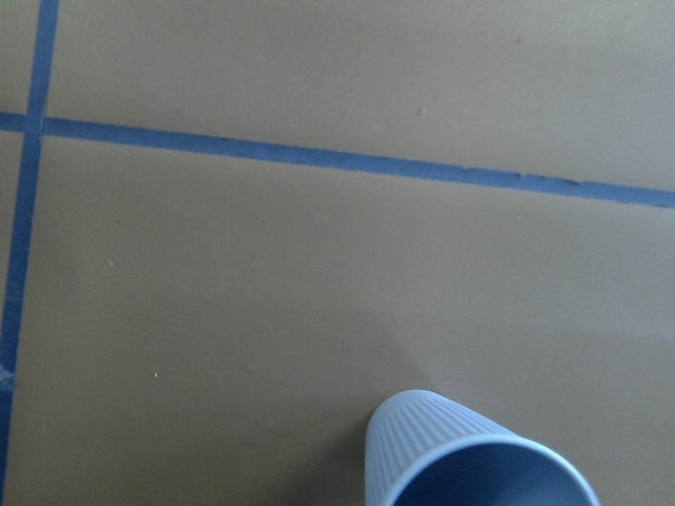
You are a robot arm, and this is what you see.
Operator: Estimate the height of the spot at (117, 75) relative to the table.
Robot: 0.0 centimeters.
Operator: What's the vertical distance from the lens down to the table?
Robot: 26.9 centimeters.
